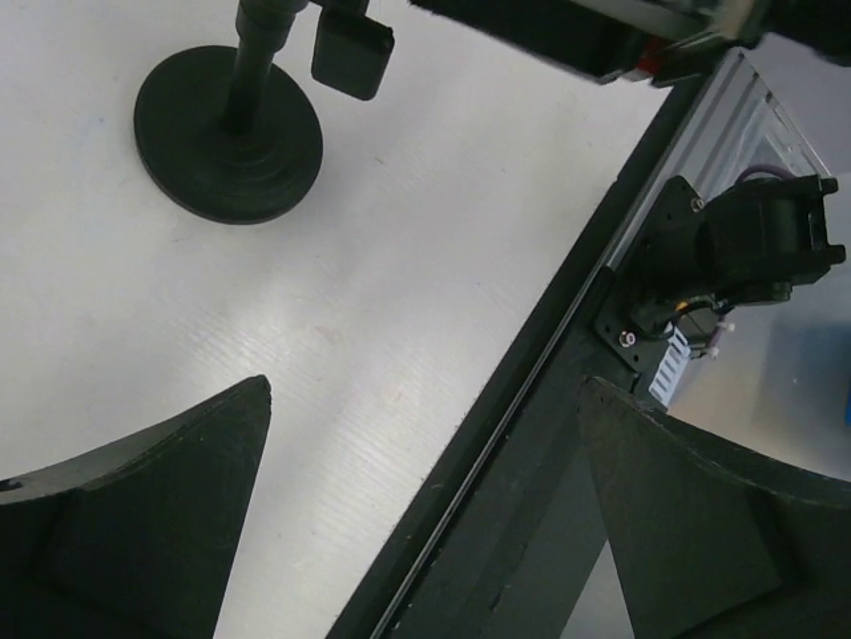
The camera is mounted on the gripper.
> Lateral shift needed to align the end effector with the phone stand at (228, 133)?
About 12.0 cm left, I think.
> The phone stand at (228, 133): how far in front of the fingers, along the direction the hand points?
Around 20.8 cm to go.
